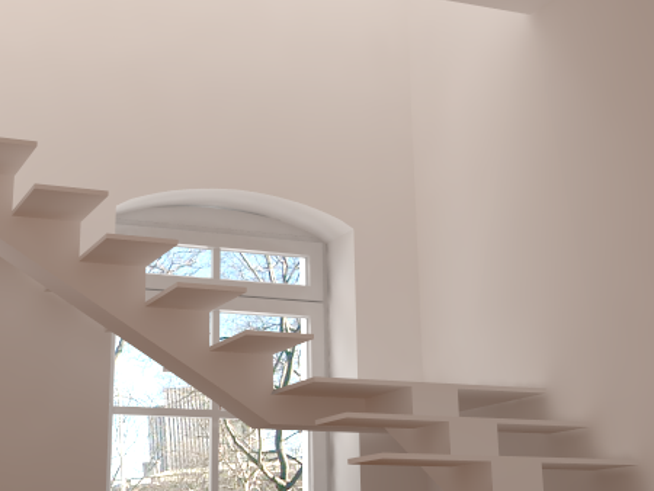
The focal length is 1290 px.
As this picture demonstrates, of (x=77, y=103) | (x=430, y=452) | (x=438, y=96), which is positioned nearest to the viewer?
(x=430, y=452)

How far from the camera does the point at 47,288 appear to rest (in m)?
5.66

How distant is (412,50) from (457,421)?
8.83 feet

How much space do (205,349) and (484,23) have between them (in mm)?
2242

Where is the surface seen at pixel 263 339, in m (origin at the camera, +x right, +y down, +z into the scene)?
(-0.26, 0.39, 5.40)

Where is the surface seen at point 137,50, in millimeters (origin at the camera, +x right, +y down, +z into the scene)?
(-982, -1010, 6585)

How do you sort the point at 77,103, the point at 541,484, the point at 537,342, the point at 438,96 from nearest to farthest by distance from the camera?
the point at 541,484 < the point at 537,342 < the point at 77,103 < the point at 438,96

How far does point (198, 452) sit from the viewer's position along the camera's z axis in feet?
27.7

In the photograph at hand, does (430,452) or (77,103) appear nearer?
(430,452)

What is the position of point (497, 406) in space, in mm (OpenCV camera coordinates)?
(797, 745, 6177)

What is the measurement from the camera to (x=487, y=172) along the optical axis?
6.41m

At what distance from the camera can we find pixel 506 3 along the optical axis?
6016 millimetres

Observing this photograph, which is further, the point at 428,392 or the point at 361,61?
the point at 361,61

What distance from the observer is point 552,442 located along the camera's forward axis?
5.75 m

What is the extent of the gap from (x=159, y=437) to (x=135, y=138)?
102 inches

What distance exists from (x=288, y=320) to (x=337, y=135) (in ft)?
7.42

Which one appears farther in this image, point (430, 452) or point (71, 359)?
point (71, 359)

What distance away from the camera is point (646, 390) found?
5201 mm

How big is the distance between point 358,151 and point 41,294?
75.4 inches

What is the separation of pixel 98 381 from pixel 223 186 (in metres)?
1.19

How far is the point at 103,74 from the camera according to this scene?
6481 millimetres

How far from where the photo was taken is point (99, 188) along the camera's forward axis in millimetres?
6340

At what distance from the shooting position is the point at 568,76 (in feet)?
19.1
